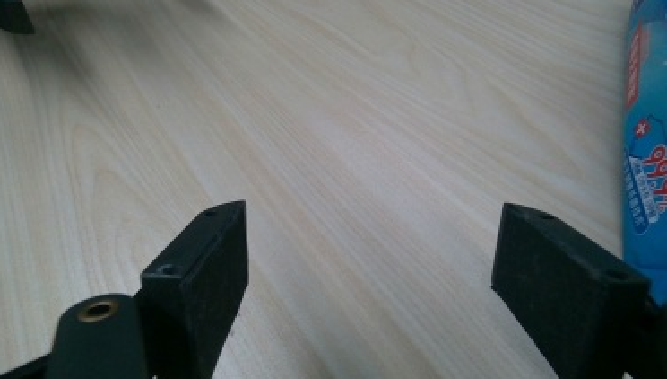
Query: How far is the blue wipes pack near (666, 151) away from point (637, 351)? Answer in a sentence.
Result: Going straight from the blue wipes pack near (666, 151) to point (637, 351) covers 0.103 m.
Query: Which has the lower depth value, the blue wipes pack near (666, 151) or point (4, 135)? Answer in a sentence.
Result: In the comparison between the blue wipes pack near (666, 151) and point (4, 135), the closer to the camera is the blue wipes pack near (666, 151).
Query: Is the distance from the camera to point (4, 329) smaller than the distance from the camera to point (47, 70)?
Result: yep
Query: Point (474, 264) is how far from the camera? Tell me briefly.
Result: The z-distance from the camera to point (474, 264) is 0.146 m.
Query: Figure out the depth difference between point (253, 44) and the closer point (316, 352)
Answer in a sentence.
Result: How much farther point (253, 44) is than point (316, 352) from the camera: 0.116 m.
